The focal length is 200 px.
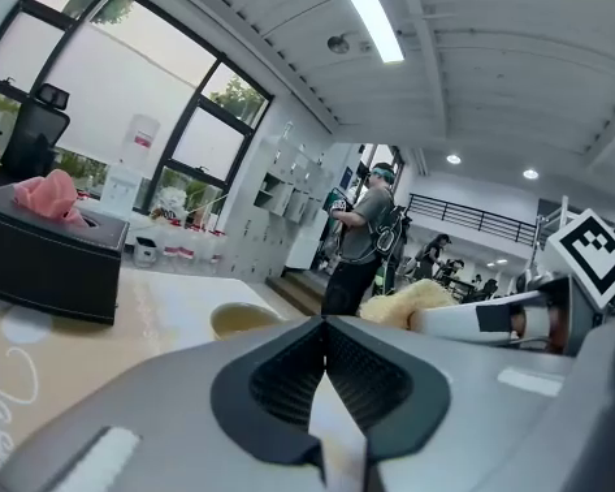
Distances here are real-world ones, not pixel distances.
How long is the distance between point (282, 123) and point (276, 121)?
116mm

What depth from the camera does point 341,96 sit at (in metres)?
2.365

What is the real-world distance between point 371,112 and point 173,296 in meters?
3.226

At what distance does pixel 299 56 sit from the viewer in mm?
1822

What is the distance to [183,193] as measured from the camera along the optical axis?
2186 millimetres

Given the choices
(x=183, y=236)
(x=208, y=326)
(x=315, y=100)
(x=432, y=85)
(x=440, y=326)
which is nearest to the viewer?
(x=440, y=326)

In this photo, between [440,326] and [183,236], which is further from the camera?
[183,236]

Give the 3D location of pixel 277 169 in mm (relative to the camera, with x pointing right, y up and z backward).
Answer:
(-372, 909, -2243)

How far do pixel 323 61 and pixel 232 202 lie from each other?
2152 mm

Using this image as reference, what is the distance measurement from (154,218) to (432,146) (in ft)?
11.850

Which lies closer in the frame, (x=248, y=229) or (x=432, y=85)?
(x=432, y=85)

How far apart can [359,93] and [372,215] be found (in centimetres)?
201.7

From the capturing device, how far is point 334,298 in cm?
150.0

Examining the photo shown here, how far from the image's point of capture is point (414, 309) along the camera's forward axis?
0.496ft

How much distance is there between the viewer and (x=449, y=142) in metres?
1.955

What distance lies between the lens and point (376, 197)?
138.5 cm

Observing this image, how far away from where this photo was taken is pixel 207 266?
228.3 cm

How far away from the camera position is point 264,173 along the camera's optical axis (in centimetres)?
216.5

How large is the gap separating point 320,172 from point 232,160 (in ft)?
4.218

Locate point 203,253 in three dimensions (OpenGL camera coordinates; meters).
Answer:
(-1.217, -0.101, -2.196)

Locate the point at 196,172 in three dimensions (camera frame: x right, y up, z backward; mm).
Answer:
(-1426, 901, -2241)

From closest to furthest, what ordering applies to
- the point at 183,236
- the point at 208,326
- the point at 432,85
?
the point at 208,326, the point at 432,85, the point at 183,236

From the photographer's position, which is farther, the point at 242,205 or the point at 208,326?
the point at 242,205
